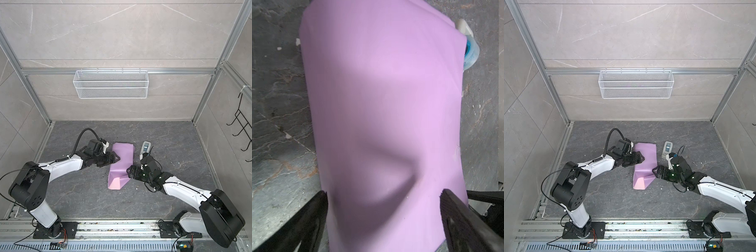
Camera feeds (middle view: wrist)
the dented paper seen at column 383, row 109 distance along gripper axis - 1.9 cm
